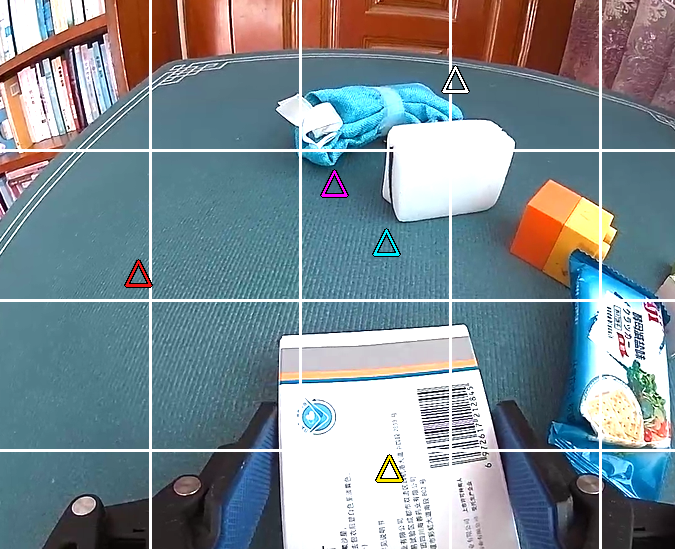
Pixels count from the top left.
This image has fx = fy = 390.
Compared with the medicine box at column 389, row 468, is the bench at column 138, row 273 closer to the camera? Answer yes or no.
No
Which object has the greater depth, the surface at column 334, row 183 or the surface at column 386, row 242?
The surface at column 334, row 183
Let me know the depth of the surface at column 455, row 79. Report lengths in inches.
13.8 in
